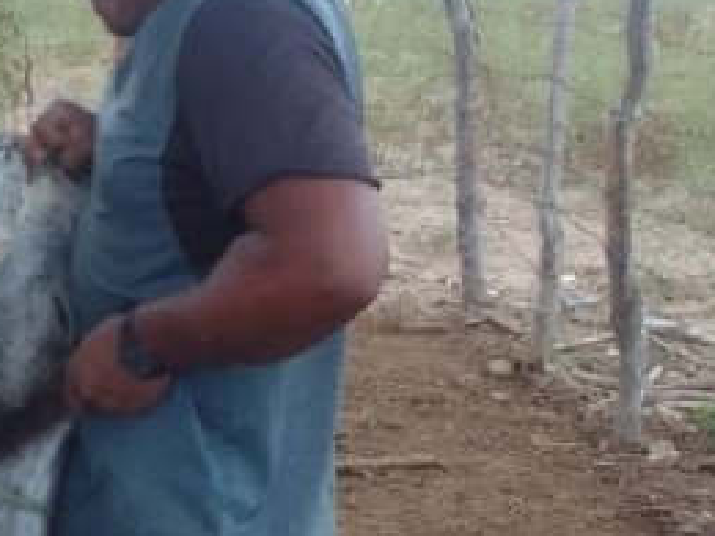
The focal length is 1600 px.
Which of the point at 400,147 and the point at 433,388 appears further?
the point at 400,147

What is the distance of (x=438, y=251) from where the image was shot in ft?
30.8

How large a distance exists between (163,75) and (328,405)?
52 centimetres

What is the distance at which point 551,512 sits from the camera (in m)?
5.72

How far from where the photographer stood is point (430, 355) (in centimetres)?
736

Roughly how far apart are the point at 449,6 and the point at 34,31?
316 inches

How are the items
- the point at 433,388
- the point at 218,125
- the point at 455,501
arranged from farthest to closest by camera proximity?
the point at 433,388
the point at 455,501
the point at 218,125

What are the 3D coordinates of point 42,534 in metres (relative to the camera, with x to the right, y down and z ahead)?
(-0.43, 0.37, 2.15)

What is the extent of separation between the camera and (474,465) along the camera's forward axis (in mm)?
6102

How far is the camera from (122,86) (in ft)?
6.62

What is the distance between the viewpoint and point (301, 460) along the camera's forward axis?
212cm

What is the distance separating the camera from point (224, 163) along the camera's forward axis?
5.92 ft

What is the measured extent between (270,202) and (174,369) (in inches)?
10.9

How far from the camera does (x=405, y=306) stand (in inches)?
318

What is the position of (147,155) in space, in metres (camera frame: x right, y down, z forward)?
(-0.26, -0.14, 1.94)

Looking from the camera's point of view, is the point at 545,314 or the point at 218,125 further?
the point at 545,314

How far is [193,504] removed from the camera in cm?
204

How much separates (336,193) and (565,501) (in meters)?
4.21

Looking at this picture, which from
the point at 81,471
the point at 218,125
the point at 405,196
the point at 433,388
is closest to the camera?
the point at 218,125

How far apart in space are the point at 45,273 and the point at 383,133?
955 cm

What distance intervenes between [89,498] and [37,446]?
10 cm

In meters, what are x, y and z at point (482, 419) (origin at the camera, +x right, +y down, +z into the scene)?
(0.50, 0.61, 6.61)

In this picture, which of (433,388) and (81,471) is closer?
(81,471)
